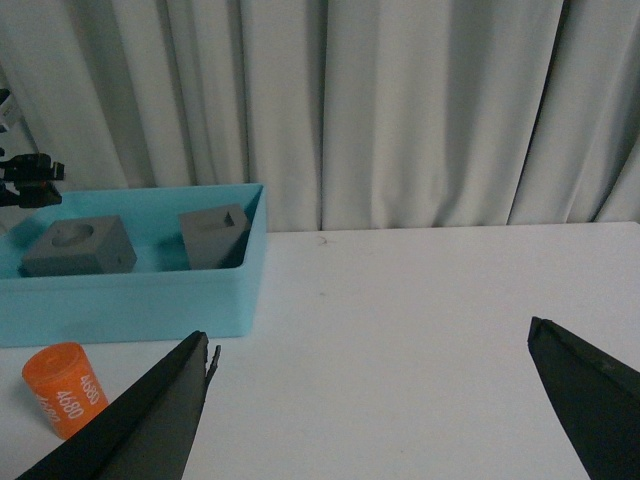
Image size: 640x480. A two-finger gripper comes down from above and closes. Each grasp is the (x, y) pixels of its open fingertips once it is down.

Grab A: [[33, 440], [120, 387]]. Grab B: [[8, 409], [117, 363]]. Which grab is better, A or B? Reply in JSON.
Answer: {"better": "B", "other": "misses"}

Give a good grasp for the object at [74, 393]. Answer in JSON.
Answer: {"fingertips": [[21, 408], [105, 363]]}

